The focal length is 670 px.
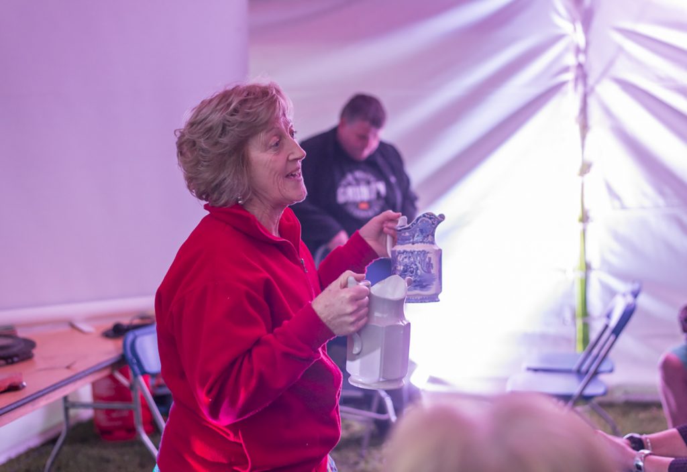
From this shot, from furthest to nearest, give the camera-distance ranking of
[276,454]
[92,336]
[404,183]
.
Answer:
[404,183] > [92,336] > [276,454]

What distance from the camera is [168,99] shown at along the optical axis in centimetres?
352

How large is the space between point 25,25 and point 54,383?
1.76 m

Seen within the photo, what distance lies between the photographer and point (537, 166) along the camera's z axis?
4.11 metres

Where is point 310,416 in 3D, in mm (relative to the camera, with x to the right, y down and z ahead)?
(-63, 349, 1290)

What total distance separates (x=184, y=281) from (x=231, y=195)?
0.21 meters

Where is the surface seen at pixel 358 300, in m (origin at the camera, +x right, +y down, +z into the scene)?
(0.03, 0.11, 1.17)

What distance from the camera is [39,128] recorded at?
3221 mm

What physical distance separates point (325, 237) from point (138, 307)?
116cm

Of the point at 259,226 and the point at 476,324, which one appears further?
the point at 476,324

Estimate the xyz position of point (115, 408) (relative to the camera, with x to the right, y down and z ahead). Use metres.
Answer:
(-1.11, 0.85, 3.25)

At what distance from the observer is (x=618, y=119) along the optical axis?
4.02 metres

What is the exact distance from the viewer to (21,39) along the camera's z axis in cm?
310

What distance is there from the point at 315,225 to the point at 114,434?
1672 millimetres

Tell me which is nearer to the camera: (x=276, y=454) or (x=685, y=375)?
(x=276, y=454)

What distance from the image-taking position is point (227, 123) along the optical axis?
1.30 metres

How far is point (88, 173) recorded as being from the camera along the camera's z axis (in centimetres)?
339

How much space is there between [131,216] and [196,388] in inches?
99.8

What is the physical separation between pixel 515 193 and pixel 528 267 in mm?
467

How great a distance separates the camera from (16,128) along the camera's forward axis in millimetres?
3160

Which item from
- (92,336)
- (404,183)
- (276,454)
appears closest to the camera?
(276,454)

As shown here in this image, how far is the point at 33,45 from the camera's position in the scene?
3.15 metres

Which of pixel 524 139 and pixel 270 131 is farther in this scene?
pixel 524 139
